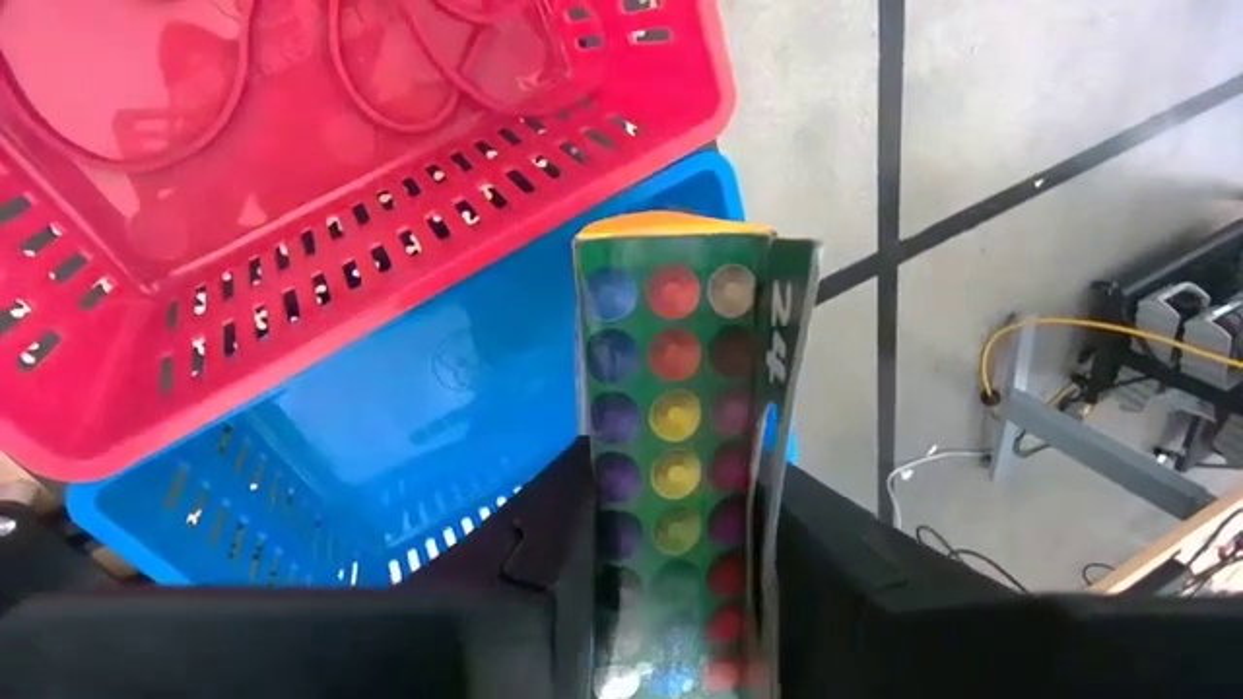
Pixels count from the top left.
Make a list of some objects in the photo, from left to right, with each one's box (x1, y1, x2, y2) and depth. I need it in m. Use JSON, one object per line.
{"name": "red cable", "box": [402, 0, 602, 116], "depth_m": 0.164}
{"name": "black metal equipment", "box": [1082, 219, 1243, 472], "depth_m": 2.164}

